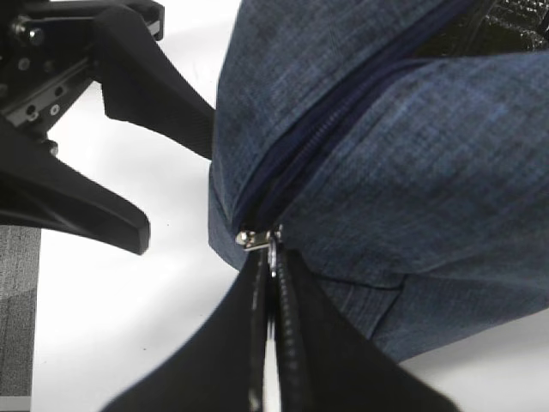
[request] is point column 17, row 312 more distant from the lens than point column 181, row 335
Answer yes or no.
[reply] Yes
[request] Is point column 69, row 286 farther from the camera than point column 466, row 351? Answer yes or no.
[reply] Yes
[request] Quick one: point column 4, row 254 nearer the lens than point column 137, row 390? Answer yes or no.
[reply] No
[request] Checking: how far is point column 181, row 335 from point column 17, row 312?
[reply] Around 1.106m
[request] I need the actual distance from point column 69, row 286 to point column 466, row 351, not the on-screen one.
[reply] Around 0.268m
[request] Give me the range from the camera to point column 122, row 341.
[reply] Around 0.276m
[request] how far between point column 137, row 390 and point column 122, row 341
[reply] Around 0.241m
